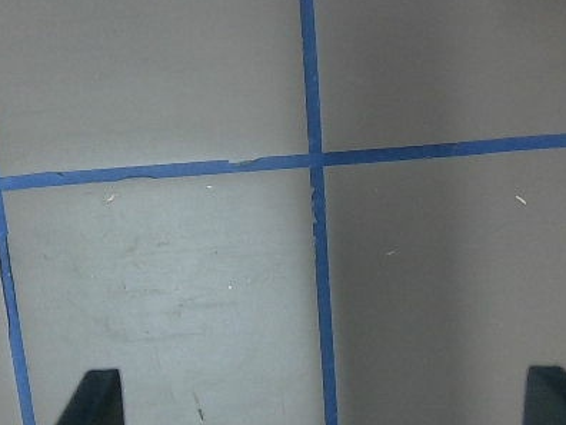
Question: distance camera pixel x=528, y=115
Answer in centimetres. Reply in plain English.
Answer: 48.0 centimetres or so.

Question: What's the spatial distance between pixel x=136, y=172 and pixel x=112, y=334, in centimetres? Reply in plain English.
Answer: Around 12.8 centimetres.

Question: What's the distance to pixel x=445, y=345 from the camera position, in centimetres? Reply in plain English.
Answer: I'd say 51.2 centimetres.

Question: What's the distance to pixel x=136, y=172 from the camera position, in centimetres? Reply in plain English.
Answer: I'd estimate 49.0 centimetres.

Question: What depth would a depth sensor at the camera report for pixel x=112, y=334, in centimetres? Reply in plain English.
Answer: About 51.3 centimetres from the camera.

